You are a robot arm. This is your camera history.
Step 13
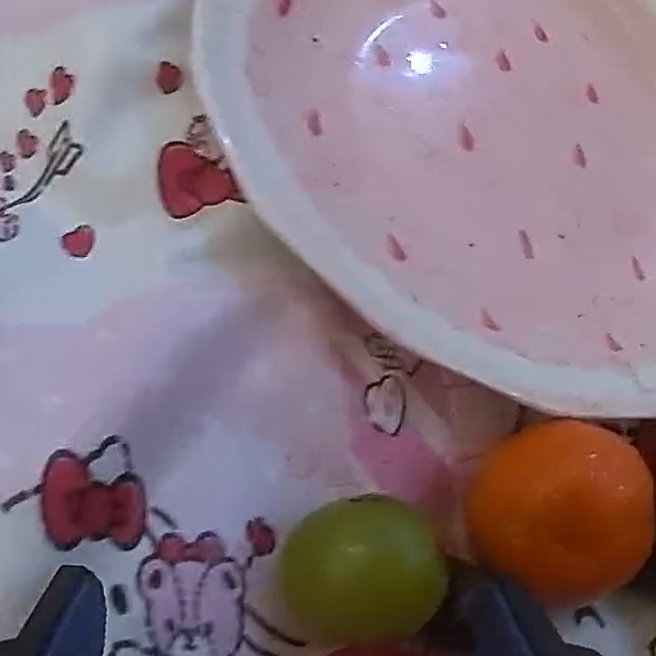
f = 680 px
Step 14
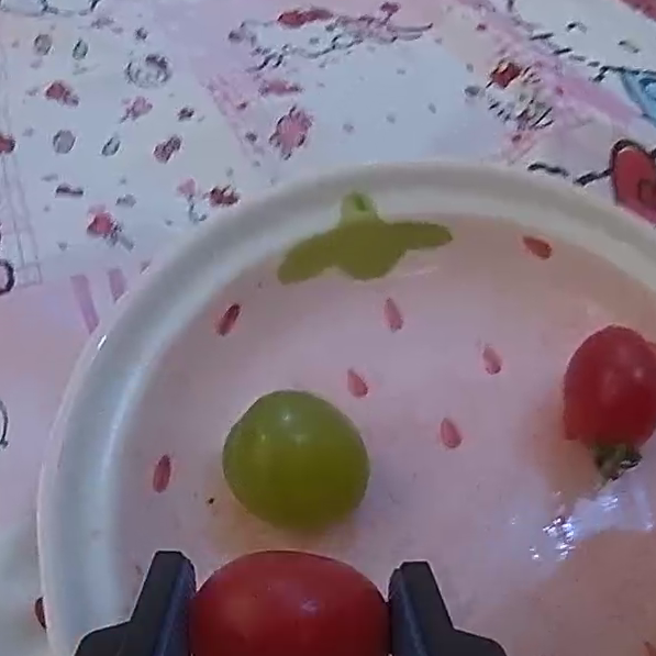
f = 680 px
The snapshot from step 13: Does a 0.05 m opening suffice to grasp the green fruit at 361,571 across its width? yes
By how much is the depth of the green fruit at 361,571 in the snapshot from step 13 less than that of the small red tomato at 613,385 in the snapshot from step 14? 0.031 m
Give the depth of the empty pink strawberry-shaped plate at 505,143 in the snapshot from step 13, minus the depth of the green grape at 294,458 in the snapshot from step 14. 0.041 m
